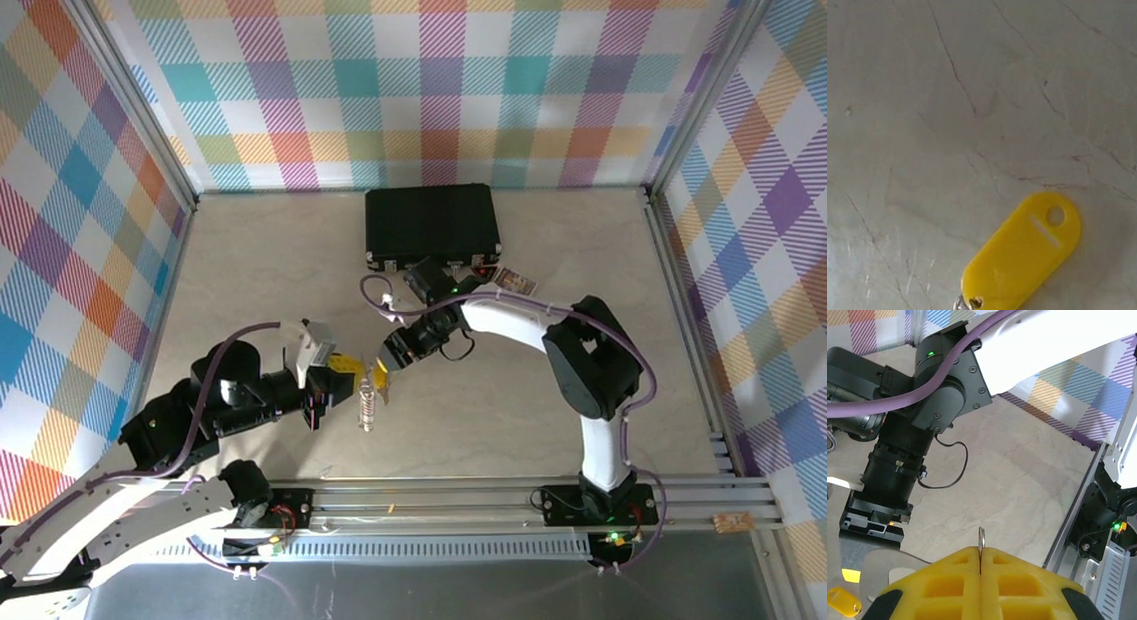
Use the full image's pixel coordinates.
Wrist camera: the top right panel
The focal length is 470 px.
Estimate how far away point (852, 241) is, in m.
0.198
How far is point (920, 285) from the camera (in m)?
0.177
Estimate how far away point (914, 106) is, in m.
0.173
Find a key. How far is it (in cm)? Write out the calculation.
Position in the image: (1023, 255)
Edges: (968, 264), (1020, 306)
Span in the image = √((1020 − 968)² + (306 − 264)²) = 67 px
True span ≈ 2.2 cm
Depth = focal length × true span / span in the image = 470 × 2.2 / 67 = 15.4 cm
